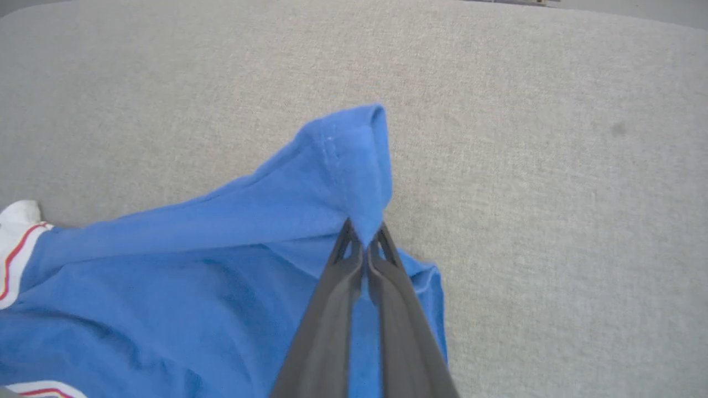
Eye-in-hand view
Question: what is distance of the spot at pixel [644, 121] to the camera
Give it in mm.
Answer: 192 mm.

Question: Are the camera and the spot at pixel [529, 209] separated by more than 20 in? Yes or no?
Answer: No.

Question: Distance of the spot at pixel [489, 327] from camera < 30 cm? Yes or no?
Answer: Yes.

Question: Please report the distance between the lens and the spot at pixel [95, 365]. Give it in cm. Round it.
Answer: 18 cm.

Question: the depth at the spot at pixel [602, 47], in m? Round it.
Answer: 0.22 m.

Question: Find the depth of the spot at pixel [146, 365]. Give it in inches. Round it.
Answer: 7 in.

